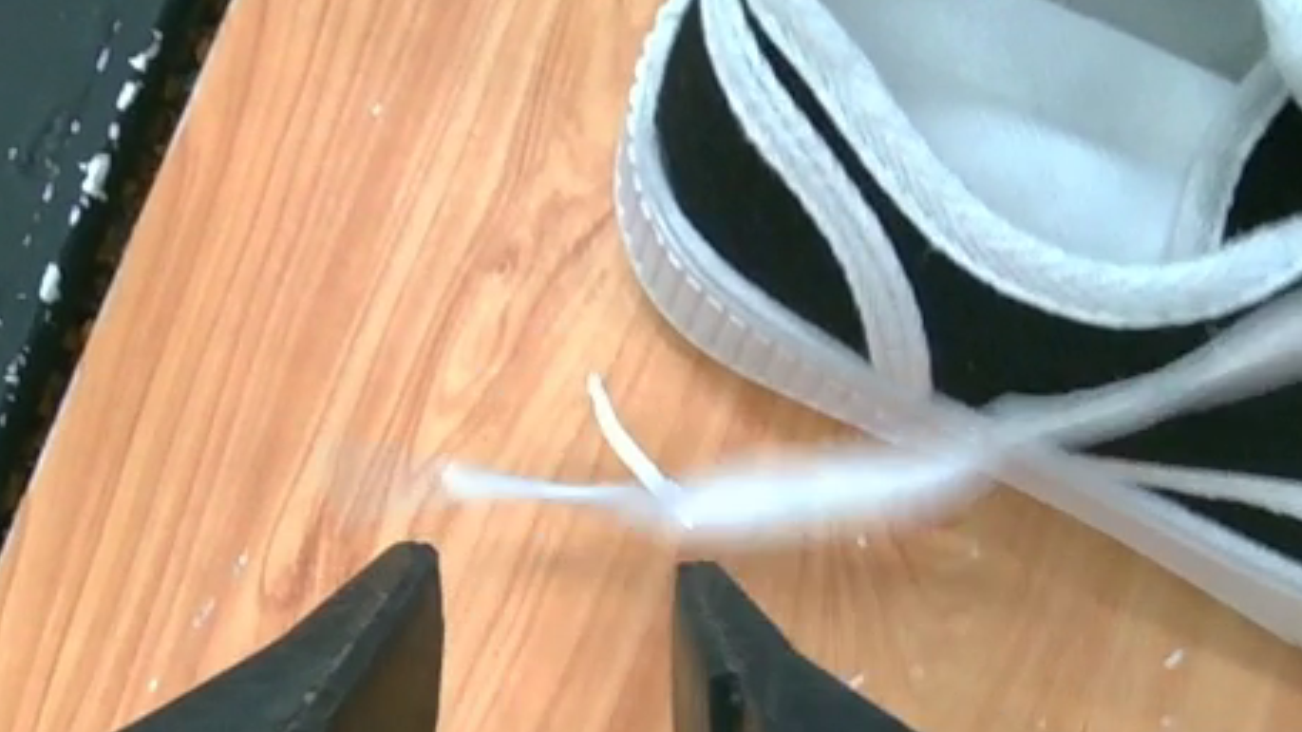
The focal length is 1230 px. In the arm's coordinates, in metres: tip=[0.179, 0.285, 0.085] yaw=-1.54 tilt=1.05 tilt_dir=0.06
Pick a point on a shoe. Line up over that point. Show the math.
Shoe: at (1044, 149)
Going straight down, the gripper lands at: (598, 603)
Gap right in the picture: about 0.072 m
Gap up in the picture: about 0.067 m
Picture right, in the arm's axes = (cos(yaw), sin(yaw)) = (cos(-1.54), sin(-1.54)) = (0.031, -1.000)
Picture up, in the arm's axes = (-sin(yaw), cos(yaw)) = (1.000, 0.031)
Move = gap right * picture right + gap up * picture up = 0.072 * (0.031, -1.000) + 0.067 * (1.000, 0.031) = (0.069, -0.070) m
New position = tip + move = (0.179, 0.285) + (0.069, -0.070) = (0.248, 0.215) m
Length of the move = sqrt(0.069^2 + (-0.070)^2) = 0.098 m
Lined up before moving (within 0.02 m)? 0.098 >= 0.02, so no
